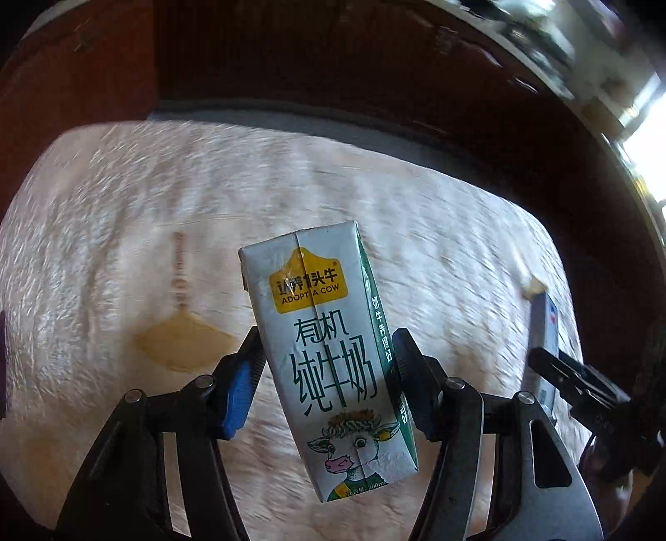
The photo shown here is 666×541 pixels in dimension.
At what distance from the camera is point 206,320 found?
0.530 ft

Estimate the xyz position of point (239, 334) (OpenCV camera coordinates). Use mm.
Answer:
(-62, 43, 165)

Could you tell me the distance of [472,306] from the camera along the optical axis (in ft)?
0.733

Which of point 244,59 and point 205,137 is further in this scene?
point 244,59

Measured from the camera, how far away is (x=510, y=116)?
3.190ft

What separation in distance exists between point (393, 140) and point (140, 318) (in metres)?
1.346

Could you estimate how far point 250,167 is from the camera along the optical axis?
0.222 m

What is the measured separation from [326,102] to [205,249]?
44.64 inches

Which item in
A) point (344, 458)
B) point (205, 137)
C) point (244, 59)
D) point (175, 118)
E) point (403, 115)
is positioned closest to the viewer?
point (344, 458)

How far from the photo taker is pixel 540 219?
108.1 centimetres

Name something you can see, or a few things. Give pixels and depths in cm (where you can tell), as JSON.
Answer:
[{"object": "medicine box", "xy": [542, 322]}, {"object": "cream tablecloth", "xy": [125, 233], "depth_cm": 16.5}]

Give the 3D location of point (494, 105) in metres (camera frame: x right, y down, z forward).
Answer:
(0.881, -0.890, 0.935)

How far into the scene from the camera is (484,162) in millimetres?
1352

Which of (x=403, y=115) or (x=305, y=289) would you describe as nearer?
(x=305, y=289)

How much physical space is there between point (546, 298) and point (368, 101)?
3.748 feet

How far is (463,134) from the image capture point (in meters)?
1.162

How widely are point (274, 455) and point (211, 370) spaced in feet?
0.234

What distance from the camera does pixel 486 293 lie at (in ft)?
0.772
